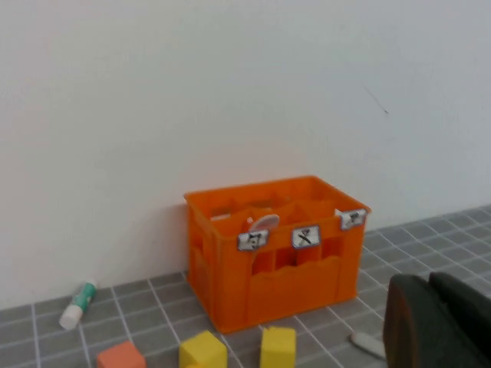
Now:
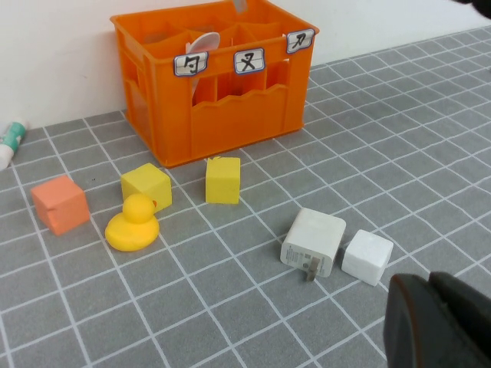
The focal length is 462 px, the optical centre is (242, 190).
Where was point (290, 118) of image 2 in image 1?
[344, 287]
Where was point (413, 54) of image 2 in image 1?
[462, 222]
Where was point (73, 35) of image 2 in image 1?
[148, 207]
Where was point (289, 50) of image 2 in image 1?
[343, 227]
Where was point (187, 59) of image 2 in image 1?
[250, 236]
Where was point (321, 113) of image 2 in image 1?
[374, 280]
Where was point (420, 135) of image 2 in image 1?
hidden
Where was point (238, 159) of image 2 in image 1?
[293, 331]
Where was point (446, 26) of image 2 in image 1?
out of view
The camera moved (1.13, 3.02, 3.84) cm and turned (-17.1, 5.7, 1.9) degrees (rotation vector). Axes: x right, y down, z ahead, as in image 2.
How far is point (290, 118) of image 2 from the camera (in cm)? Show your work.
In image 1: (344, 287)
Lens distortion: small
Corrected for the turn = (344, 287) rotated by (17.1, -5.7, -1.9) degrees = (296, 145)
Parallax in y = 145 - 118 = 27 px
Pixels from centre = 145 - 190 = -45 px
Depth = (focal length × move down - pixels from centre × move ahead) / parallax = (462 × 3.02 - (-45) × 3.84) / 27 = (1395.24 - (-172.8)) / 27 = 1568.04 / 27 = 58.1 cm
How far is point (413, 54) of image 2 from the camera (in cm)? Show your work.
In image 1: (462, 222)
Lens distortion: small
Corrected for the turn = (462, 222) rotated by (17.1, -5.7, -1.9) degrees = (411, 77)
Parallax in y = 77 - 54 = 23 px
Pixels from centre = 77 - 190 = -113 px
Depth = (focal length × move down - pixels from centre × move ahead) / parallax = (462 × 3.02 - (-113) × 3.84) / 23 = (1395.24 - (-433.92)) / 23 = 1829.16 / 23 = 79.5 cm
